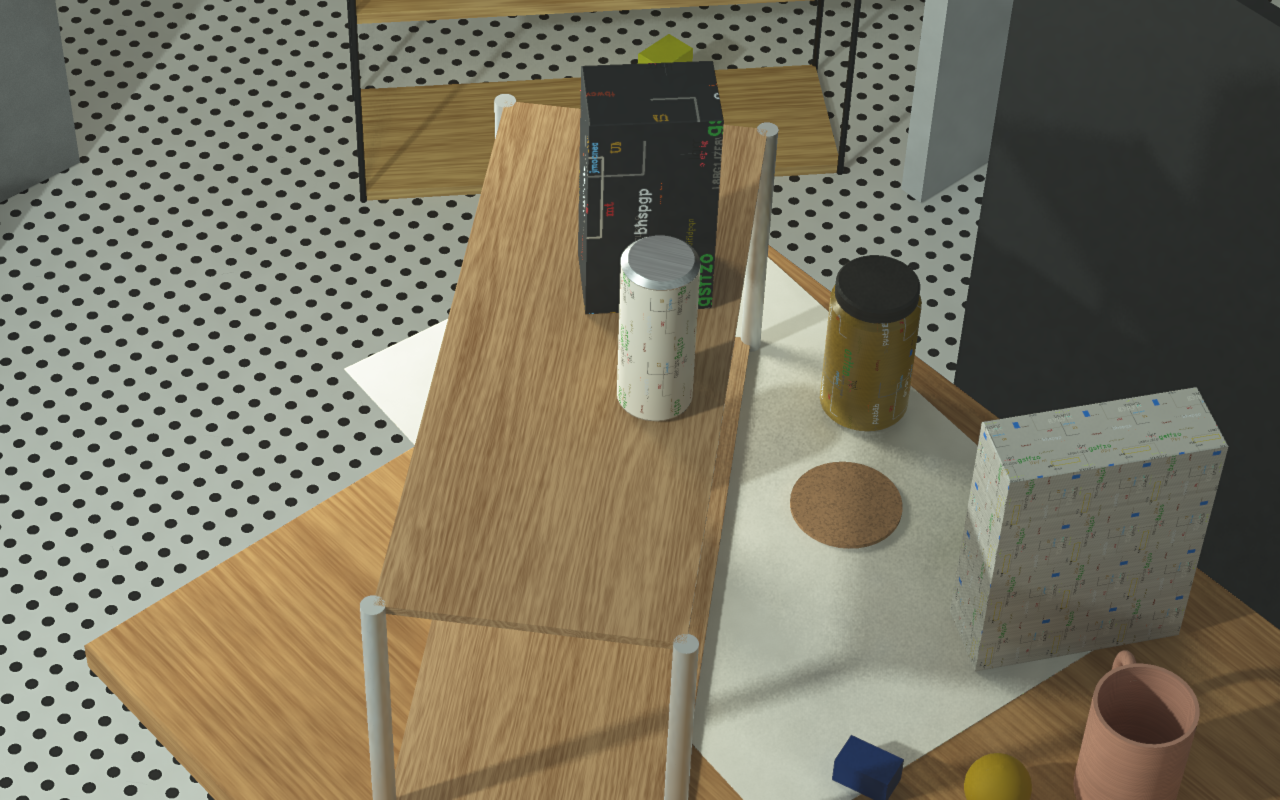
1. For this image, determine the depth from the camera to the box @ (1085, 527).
around 6.6 ft
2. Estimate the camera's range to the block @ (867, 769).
around 6.6 ft
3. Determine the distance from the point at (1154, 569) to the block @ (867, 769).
around 0.9 ft
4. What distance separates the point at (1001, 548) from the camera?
around 6.6 ft
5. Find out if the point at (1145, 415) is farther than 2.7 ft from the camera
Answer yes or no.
yes
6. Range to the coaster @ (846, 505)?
around 7.2 ft
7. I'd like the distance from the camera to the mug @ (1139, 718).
around 6.6 ft
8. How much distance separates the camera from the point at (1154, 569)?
around 6.8 ft
